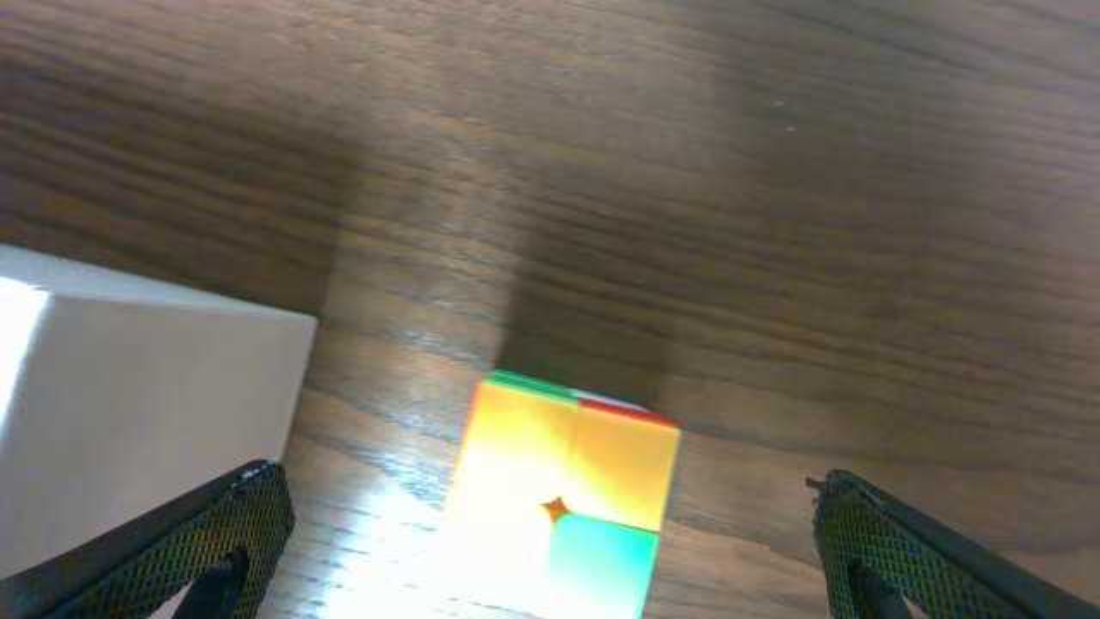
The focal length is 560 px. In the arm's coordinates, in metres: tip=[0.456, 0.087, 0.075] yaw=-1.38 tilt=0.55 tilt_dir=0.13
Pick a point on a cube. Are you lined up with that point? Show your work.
Cube: pixel (568, 490)
Where the gripper would land: (539, 475)
Error right in the image: about 0.006 m
Error up in the image: about -0.003 m
Image right, in the arm's axes = (cos(yaw), sin(yaw)) = (cos(-1.38), sin(-1.38)) = (0.190, -0.982)
Image up, in the arm's axes = (-sin(yaw), cos(yaw)) = (0.982, 0.190)
Move = error right * image right + error up * image up = 0.006 * (0.190, -0.982) + (-0.003) * (0.982, 0.190) = (-0.002, -0.006) m
New position = tip + move = (0.456, 0.087) + (-0.002, -0.006) = (0.454, 0.081) m
Length of the move = sqrt((-0.002)^2 + (-0.006)^2) = 0.006 m
Lined up (within 0.02 m)? 0.006 < 0.02, so yes
